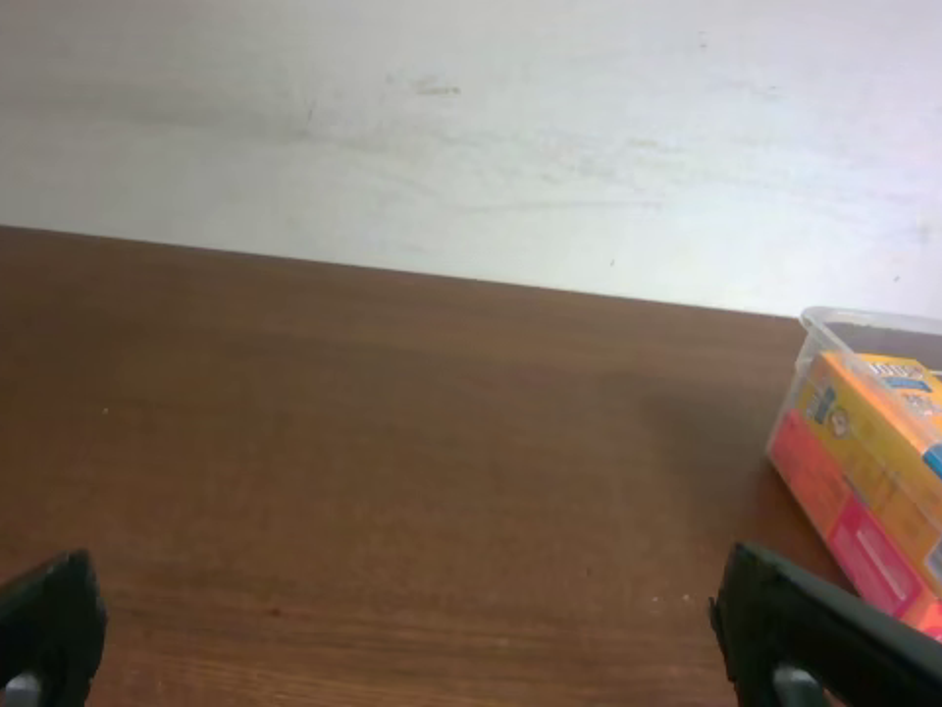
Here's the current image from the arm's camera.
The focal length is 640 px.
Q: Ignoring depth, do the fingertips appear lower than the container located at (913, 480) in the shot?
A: Yes.
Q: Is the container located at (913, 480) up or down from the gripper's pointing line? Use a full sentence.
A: In the end effector's frame, pointing straight at the container located at (913, 480) requires the gripper to move down.
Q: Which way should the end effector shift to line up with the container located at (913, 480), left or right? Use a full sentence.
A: The container located at (913, 480) lies to the gripper's right.
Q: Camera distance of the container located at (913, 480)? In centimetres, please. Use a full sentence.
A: In this image, the depth of the container located at (913, 480) is roughly 29.5 centimetres.
